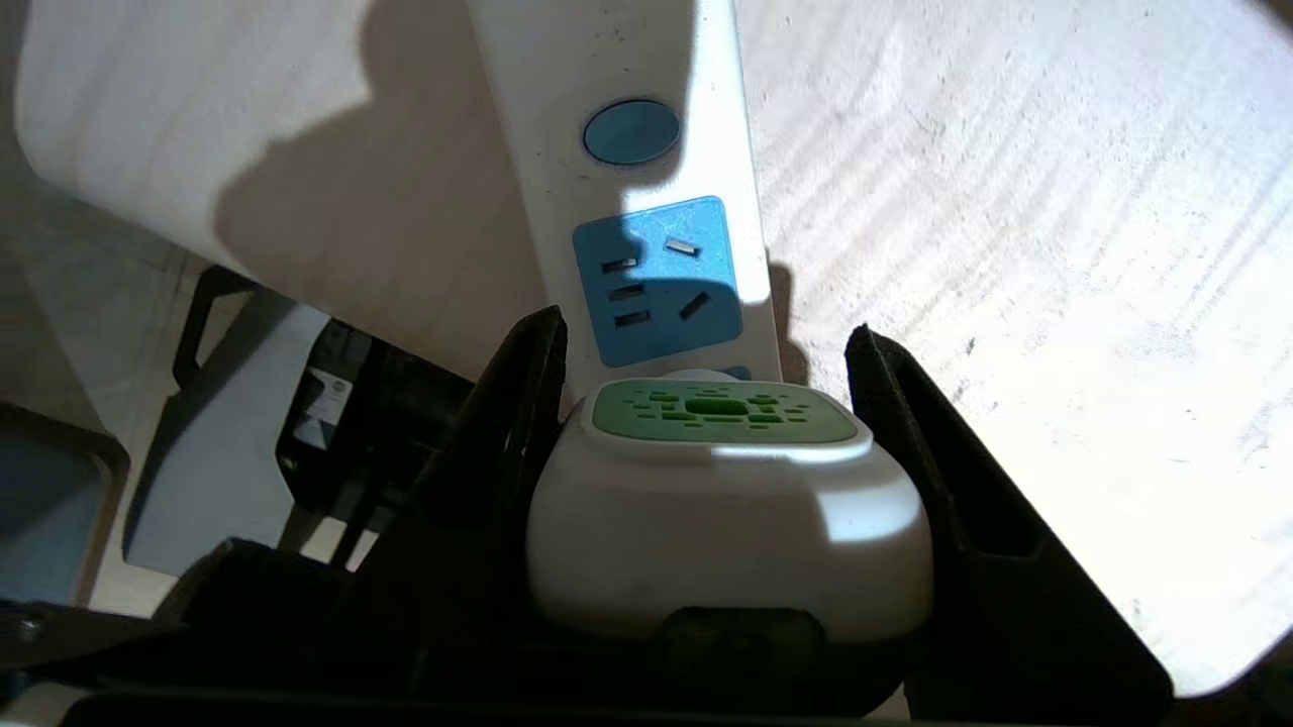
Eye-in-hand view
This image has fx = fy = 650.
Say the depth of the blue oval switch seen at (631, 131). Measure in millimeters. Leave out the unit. 137
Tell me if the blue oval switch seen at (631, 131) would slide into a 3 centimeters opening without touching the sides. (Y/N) Y
